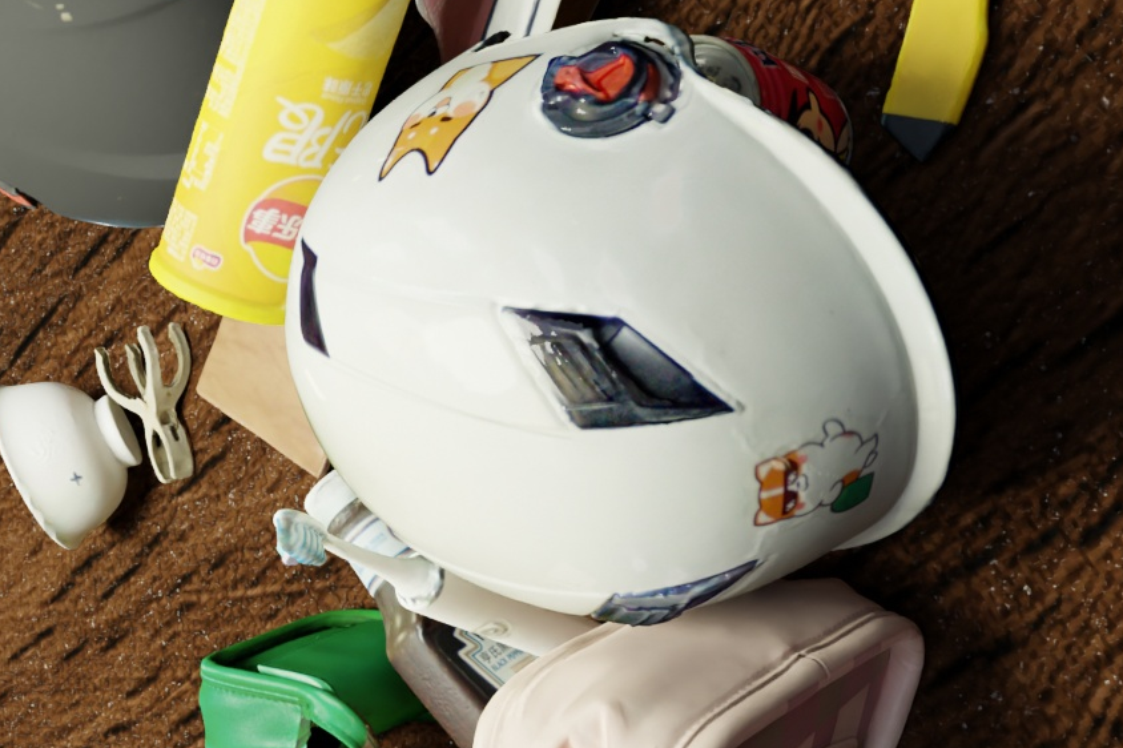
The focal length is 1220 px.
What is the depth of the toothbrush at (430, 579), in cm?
52.8
